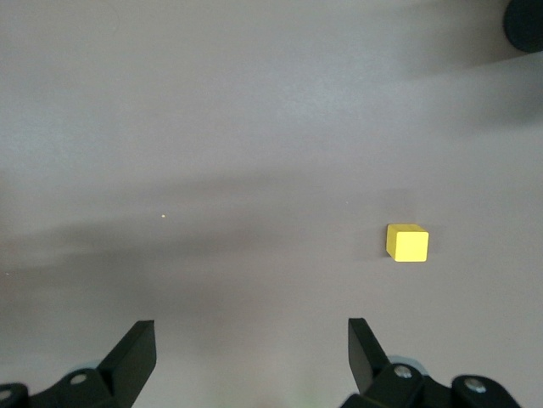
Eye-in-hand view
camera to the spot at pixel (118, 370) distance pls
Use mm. 114mm
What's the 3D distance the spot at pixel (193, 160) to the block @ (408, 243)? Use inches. 14.6in
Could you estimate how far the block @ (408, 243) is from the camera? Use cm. 51.2cm
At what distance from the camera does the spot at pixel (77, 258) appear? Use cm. 58.5cm
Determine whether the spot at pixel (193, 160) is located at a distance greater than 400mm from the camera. Yes
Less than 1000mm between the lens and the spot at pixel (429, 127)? Yes
